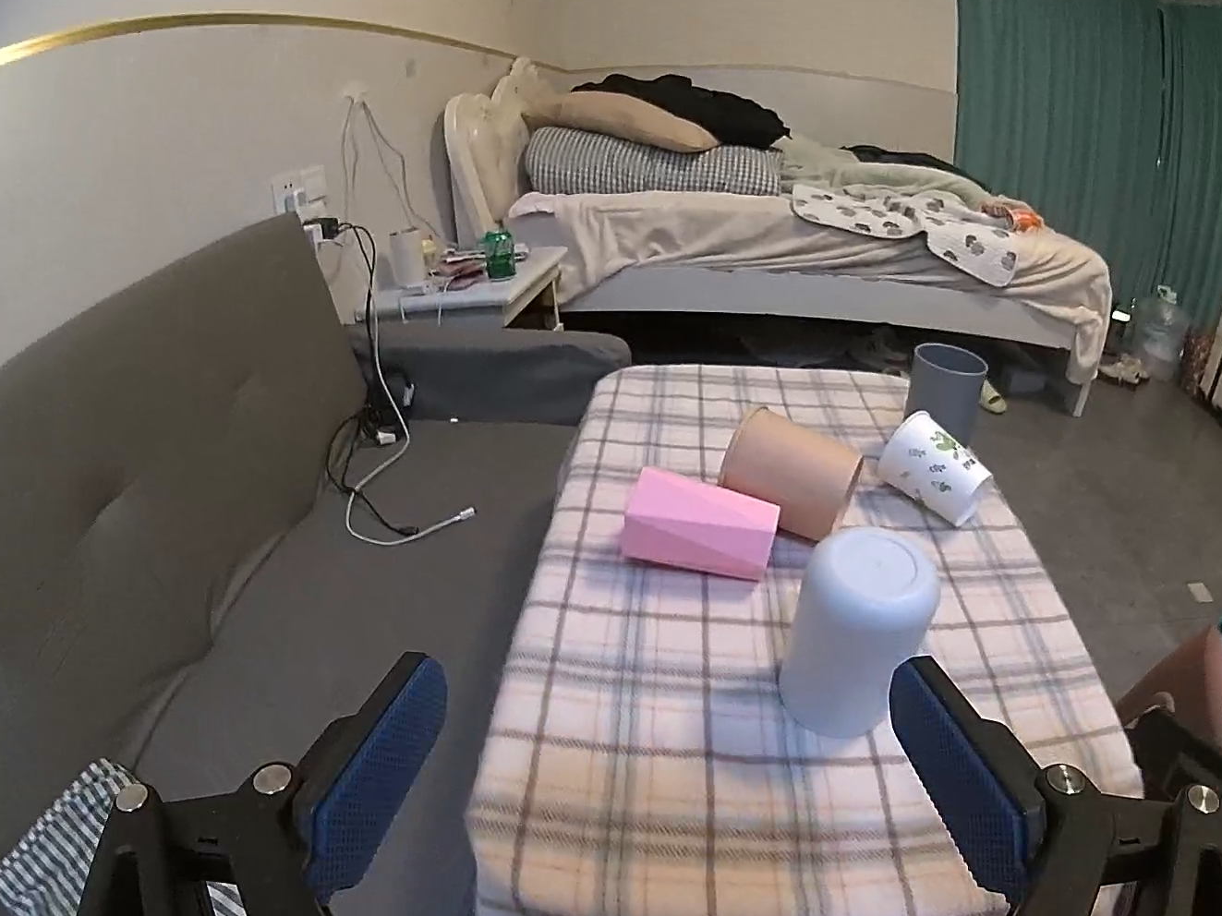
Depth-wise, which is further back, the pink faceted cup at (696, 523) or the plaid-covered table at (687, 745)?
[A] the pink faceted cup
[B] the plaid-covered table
[A]
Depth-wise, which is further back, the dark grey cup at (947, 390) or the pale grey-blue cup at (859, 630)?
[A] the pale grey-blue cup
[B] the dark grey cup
[B]
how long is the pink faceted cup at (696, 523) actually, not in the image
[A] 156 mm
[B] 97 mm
[B]
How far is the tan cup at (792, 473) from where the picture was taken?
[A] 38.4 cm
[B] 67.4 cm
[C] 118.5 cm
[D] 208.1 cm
[A]
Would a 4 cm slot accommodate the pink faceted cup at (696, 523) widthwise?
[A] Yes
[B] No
[B]
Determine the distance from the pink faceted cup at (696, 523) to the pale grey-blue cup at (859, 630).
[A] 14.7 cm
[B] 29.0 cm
[A]
